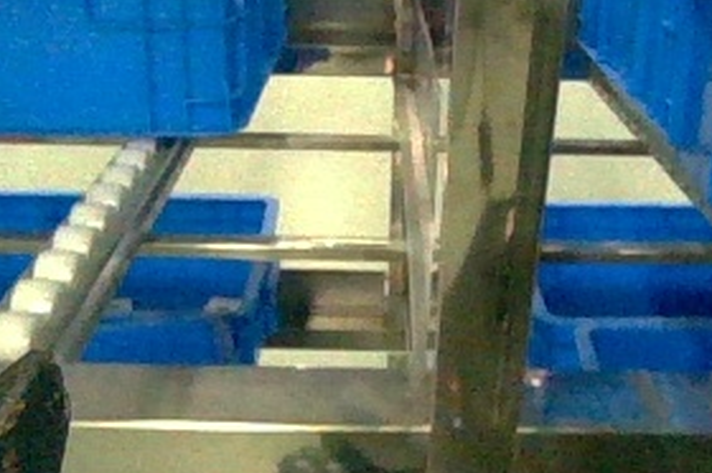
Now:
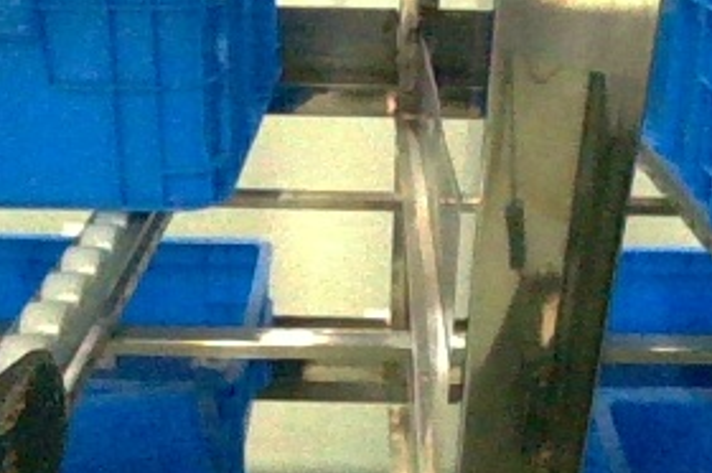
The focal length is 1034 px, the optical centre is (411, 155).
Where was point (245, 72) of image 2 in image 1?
[258, 20]
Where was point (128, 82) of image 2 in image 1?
[157, 22]
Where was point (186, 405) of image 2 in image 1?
[203, 330]
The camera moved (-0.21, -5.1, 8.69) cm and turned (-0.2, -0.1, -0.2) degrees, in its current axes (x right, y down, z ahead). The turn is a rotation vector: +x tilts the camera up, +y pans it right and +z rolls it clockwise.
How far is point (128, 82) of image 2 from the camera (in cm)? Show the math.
Same point in image 1: (157, 22)
Lens distortion: small
With the camera's turn undone = (157, 22) rotated by (0.2, 0.1, 0.2) degrees = (159, 18)
Shift in y = 18 − 82 = -64 px
Pixels from centre = 18 − 155 = -137 px
Depth = (focal length × move down − pixels from centre × move ahead) ÷ shift = (1034 × (-5.1) − (-137) × 8.69) ÷ (-64) = (-5273.4 − (-1190.53)) ÷ (-64) = -4082.87 ÷ (-64) = 63.8 cm
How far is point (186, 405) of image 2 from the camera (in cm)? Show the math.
Same point in image 1: (203, 330)
Lens distortion: small
With the camera's turn undone = (203, 330) rotated by (0.2, 0.1, 0.2) degrees = (204, 326)
Shift in y = 326 − 405 = -79 px
Pixels from centre = 326 − 155 = 171 px
Depth = (focal length × move down − pixels from centre × move ahead) ÷ shift = (1034 × (-5.1) − 171 × 8.69) ÷ (-79) = (-5273.4 − 1485.99) ÷ (-79) = -6759.39 ÷ (-79) = 85.6 cm
